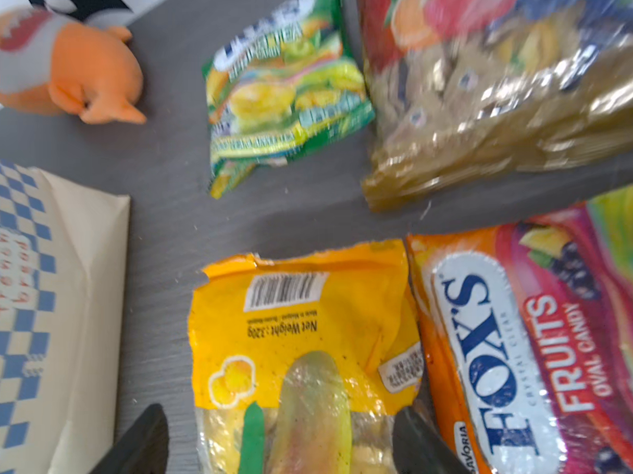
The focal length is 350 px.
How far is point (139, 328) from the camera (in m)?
0.308
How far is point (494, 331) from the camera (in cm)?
16.9
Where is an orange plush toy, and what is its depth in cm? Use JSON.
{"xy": [49, 63], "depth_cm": 33.4}
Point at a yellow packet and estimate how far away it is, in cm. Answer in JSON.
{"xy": [302, 330], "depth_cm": 16.4}
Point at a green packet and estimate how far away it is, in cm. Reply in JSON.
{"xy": [288, 100], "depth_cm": 25.4}
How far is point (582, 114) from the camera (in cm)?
16.7
